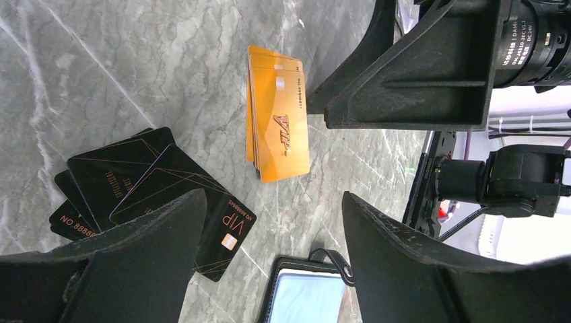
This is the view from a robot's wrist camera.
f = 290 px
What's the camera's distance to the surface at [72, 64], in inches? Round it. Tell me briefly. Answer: It's roughly 6 inches from the lens.
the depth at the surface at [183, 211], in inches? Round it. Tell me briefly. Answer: It's about 5 inches away.
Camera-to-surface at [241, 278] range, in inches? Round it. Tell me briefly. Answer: About 9 inches from the camera.
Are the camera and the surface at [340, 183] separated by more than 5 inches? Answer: Yes
